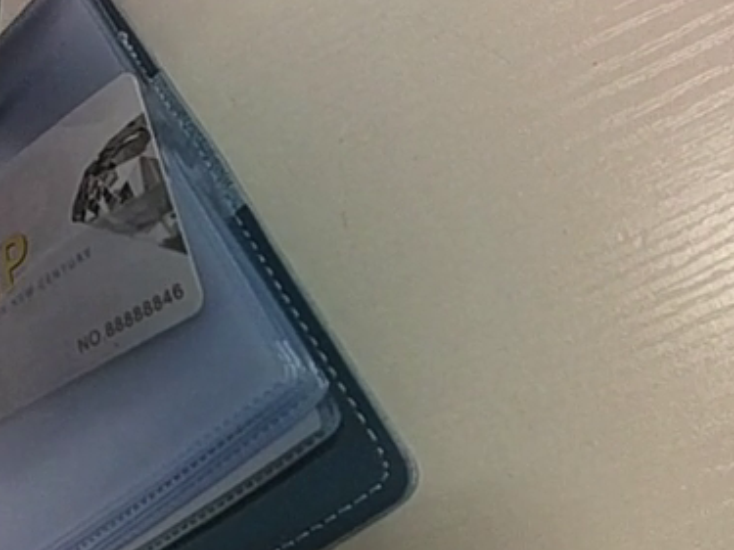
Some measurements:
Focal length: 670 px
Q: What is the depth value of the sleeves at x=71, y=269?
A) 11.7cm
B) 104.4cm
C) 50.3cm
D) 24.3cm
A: A)
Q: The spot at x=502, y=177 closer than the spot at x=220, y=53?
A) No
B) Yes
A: B)
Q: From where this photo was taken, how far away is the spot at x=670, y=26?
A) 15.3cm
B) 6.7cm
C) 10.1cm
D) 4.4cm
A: C)
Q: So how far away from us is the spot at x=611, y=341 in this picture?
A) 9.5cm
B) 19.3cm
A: A)
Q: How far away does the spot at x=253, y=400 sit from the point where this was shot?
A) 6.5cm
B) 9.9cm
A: B)
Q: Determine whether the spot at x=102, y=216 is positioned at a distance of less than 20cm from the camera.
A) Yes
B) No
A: A)
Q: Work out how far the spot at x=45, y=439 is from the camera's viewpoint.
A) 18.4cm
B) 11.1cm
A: B)
